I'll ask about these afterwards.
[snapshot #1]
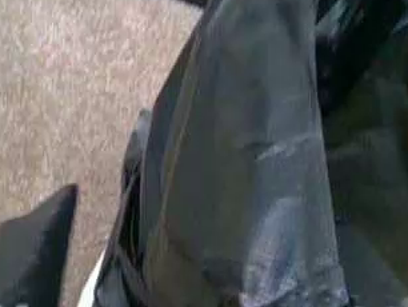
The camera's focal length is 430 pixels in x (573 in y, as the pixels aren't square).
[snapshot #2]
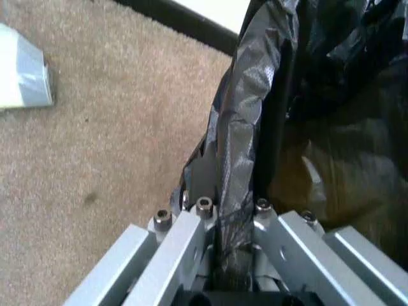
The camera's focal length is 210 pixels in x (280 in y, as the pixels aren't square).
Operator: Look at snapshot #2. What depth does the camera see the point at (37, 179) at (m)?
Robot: 0.299
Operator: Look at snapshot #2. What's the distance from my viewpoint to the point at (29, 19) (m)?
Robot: 0.344
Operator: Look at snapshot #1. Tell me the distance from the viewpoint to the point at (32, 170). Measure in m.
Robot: 0.356
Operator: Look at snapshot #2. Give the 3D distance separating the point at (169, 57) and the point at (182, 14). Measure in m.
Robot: 0.075
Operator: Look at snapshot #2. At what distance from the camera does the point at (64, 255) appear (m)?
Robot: 0.295
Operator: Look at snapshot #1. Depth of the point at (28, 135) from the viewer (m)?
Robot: 0.365
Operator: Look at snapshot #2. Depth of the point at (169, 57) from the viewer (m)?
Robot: 0.449
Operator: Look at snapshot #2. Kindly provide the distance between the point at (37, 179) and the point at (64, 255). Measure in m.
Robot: 0.091
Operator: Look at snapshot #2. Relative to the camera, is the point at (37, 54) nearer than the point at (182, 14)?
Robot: yes
